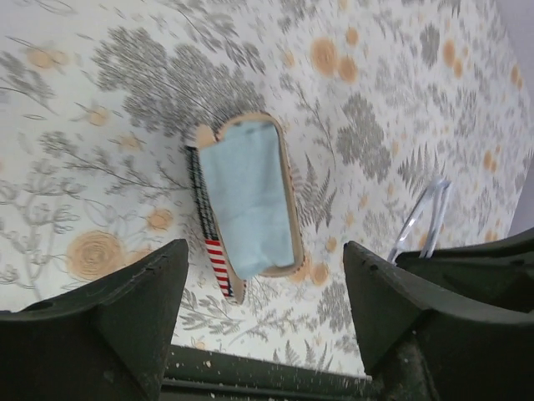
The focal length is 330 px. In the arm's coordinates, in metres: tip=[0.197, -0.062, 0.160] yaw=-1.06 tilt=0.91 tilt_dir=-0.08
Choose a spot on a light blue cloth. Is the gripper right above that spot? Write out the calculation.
Light blue cloth: at (242, 169)
Spot straight below the gripper: (157, 202)
Gap right in the image ≈ 0.074 m
Gap up in the image ≈ 0.027 m
Image right, in the arm's axes = (cos(yaw), sin(yaw)) = (cos(-1.06), sin(-1.06)) = (0.489, -0.872)
Image up, in the arm's axes = (-sin(yaw), cos(yaw)) = (0.872, 0.489)
Move = gap right × image right + gap up × image up = 0.074 × (0.489, -0.872) + 0.027 × (0.872, 0.489) = (0.060, -0.051) m
Goal = tip + move = (0.197, -0.062) + (0.060, -0.051) = (0.257, -0.113) m
Length of the move = √(0.060² + (-0.051)²) = 0.079 m
Lined up (within 0.02 m)? 0.079 ≥ 0.02, so no
